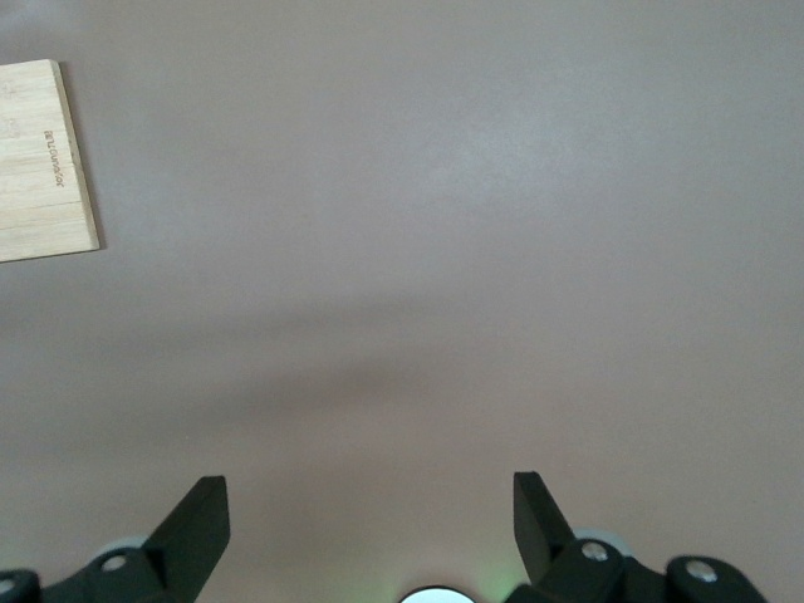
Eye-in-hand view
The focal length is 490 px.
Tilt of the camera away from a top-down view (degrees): 10
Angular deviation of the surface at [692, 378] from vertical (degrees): 90
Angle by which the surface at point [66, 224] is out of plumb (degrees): 88
